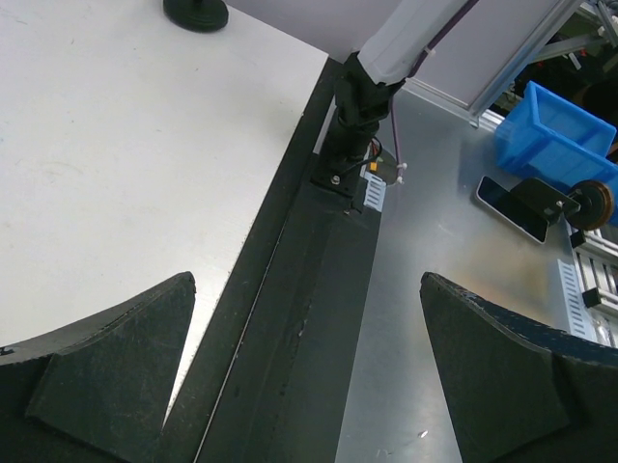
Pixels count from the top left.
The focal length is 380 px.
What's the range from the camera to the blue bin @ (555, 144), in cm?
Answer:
About 66.0 centimetres.
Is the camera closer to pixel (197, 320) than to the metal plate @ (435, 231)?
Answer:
Yes
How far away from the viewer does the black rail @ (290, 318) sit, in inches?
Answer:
That's 17.0 inches.
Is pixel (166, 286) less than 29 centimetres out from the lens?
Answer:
Yes
